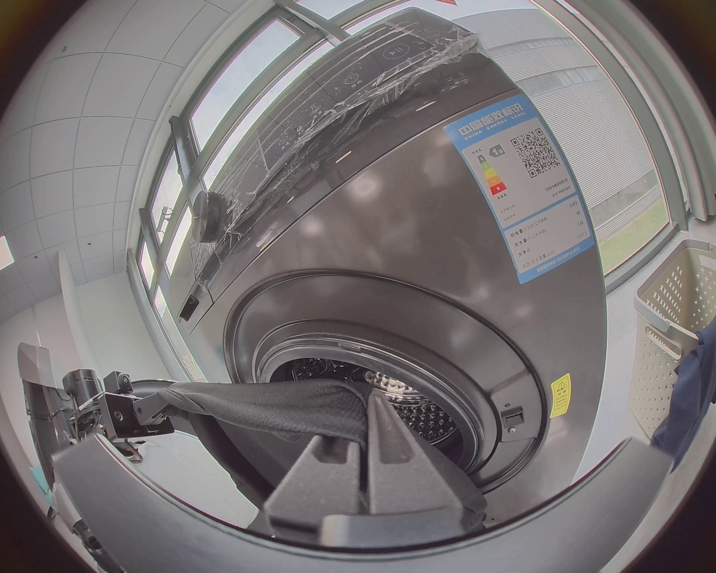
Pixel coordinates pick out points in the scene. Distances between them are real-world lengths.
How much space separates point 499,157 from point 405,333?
143mm

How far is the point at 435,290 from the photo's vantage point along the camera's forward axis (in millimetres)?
127

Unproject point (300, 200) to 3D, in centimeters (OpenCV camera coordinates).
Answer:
(-4.5, -6.6, 14.0)

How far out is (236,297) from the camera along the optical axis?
0.682 ft

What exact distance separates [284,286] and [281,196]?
8.2cm

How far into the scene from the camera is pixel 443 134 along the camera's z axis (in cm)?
9.5

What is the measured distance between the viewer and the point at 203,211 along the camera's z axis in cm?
17.0

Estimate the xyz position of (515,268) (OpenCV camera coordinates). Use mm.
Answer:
(101, -11, 102)

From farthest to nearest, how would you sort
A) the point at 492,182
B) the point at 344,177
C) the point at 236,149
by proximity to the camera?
the point at 236,149, the point at 344,177, the point at 492,182

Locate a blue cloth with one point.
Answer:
(689, 395)

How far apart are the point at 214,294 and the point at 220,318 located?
1.47 inches

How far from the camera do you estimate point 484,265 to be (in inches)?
4.32

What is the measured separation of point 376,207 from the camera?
124 millimetres

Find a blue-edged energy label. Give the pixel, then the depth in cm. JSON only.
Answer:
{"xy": [521, 185], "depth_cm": 8.8}

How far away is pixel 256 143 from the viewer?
0.463 ft

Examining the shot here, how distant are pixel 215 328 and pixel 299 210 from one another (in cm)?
24.1

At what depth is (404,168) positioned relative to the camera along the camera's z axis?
110 mm

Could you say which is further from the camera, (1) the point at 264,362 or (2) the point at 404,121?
(1) the point at 264,362

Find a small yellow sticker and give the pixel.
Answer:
(561, 395)
